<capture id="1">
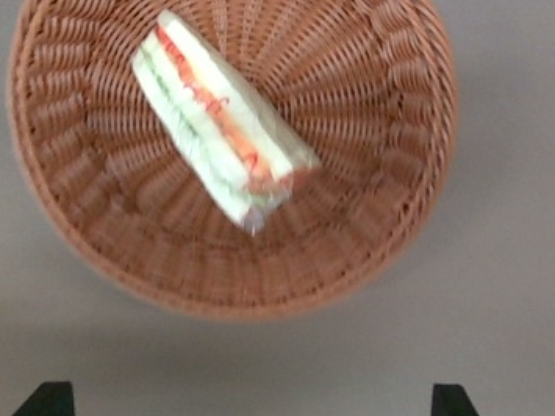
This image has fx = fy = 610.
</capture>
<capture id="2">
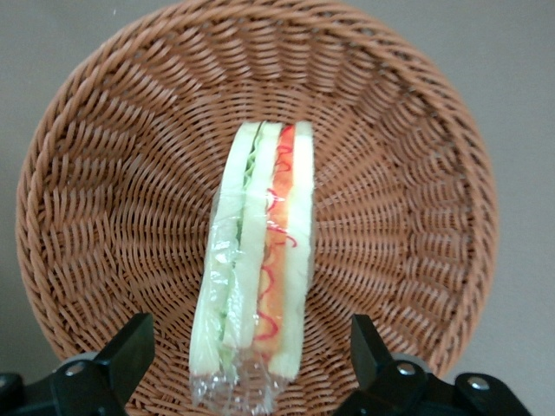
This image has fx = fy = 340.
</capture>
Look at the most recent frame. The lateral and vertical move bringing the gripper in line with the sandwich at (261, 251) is 0.1 inches to the right and 1.3 inches up.
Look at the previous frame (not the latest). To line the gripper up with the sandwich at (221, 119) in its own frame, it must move 2.6 inches up.
